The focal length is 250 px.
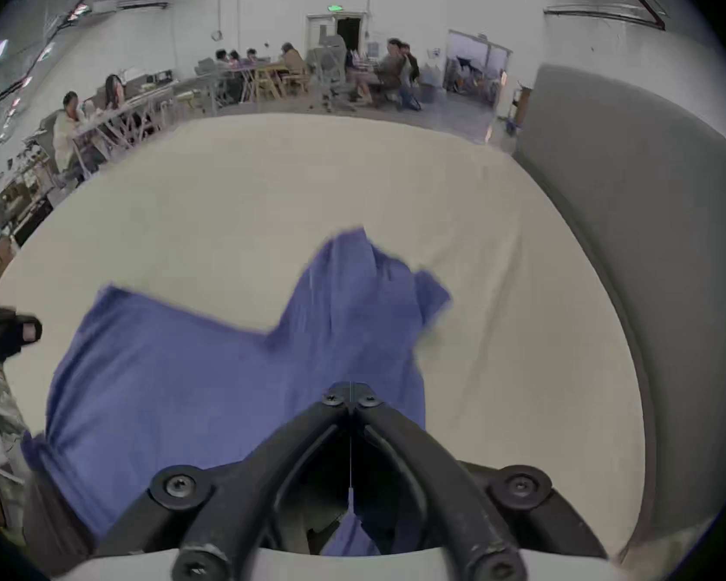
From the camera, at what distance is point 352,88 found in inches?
109.76

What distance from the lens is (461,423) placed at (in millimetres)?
246

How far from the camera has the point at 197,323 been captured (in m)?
0.28

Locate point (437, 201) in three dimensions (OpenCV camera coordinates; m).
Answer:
(0.174, -0.200, 0.526)

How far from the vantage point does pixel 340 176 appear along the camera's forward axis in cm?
55.6

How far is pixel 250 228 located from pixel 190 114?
5.20m

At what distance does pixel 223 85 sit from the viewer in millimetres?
2998

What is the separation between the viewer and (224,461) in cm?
17.8

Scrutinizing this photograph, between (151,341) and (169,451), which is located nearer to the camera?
(169,451)

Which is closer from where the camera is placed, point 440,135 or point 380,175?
point 380,175

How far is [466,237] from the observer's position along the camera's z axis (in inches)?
17.88

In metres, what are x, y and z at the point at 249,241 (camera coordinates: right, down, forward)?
(-0.194, -0.083, 0.387)

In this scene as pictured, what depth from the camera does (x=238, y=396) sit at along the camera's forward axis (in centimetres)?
22.4

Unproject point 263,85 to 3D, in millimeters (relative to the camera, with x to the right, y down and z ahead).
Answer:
(-1754, -3686, 3155)

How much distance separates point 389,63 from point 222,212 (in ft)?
13.24

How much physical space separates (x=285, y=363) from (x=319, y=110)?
3789 mm

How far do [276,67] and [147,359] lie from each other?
203.37 inches

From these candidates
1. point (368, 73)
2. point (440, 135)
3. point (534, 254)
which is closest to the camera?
point (534, 254)

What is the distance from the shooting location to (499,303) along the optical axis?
36.0cm

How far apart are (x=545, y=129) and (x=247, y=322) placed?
112.9cm

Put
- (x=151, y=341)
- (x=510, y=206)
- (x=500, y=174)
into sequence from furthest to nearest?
(x=500, y=174) → (x=510, y=206) → (x=151, y=341)

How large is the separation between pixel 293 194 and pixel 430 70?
21.376ft

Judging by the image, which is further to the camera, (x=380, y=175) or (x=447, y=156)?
(x=447, y=156)
